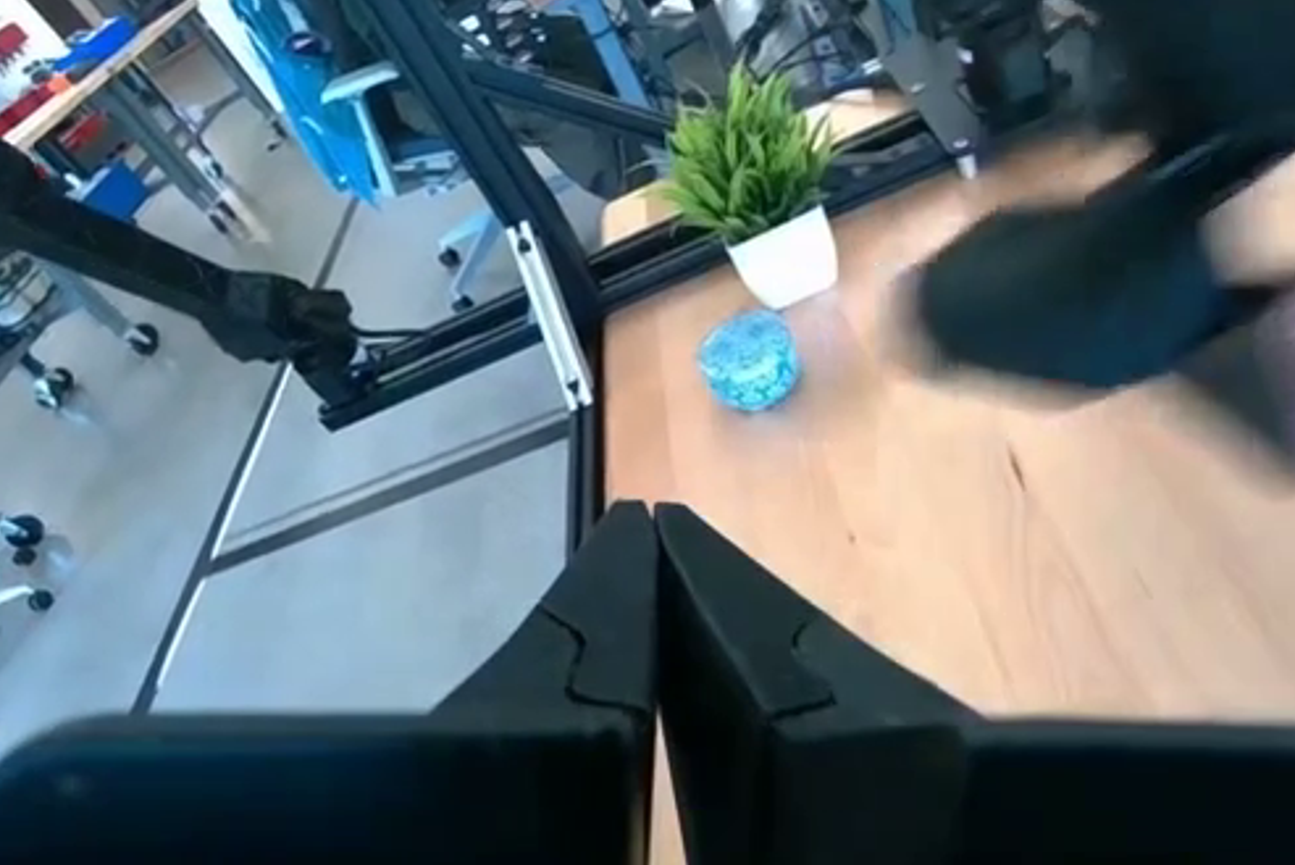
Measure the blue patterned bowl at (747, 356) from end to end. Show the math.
Real span: about 6.4 cm
Opposite edges: (730, 319), (773, 406)
Apparent span = sqrt((773 - 730)^2 + (406 - 319)^2) = 97 px
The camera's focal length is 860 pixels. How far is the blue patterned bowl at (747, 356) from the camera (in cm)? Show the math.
Depth = focal length * real span / apparent span = 860 * 6.4 / 97 = 56.7 cm
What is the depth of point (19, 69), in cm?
444.6
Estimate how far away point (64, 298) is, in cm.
384.7
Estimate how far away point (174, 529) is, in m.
2.69
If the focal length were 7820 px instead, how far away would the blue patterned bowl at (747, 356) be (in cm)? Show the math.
Depth = focal length * real span / apparent span = 7820 * 6.4 / 97 = 516.0 cm
